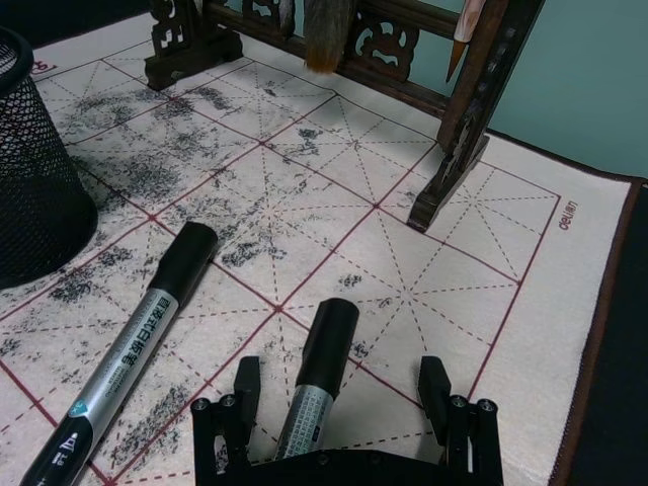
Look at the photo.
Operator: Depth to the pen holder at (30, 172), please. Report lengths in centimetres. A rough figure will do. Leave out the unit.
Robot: 18
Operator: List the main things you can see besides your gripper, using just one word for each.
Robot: Markers, brushes, stand, cup, mat
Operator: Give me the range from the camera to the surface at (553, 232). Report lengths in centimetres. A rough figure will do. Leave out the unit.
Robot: 26
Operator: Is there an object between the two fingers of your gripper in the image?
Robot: Yes, there is.
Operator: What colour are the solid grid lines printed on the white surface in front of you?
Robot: The solid grid lines are red.
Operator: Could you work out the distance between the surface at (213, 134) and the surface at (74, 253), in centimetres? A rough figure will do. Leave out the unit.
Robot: 13
